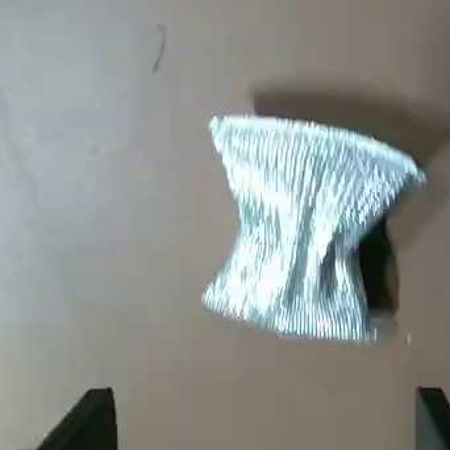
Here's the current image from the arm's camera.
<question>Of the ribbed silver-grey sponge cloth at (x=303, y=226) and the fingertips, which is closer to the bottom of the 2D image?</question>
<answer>the fingertips</answer>
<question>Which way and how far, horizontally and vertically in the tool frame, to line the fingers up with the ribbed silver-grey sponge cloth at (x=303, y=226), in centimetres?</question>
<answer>1.1 right, 4.1 up</answer>
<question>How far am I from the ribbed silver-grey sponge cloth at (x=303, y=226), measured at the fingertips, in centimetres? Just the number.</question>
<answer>8.7</answer>
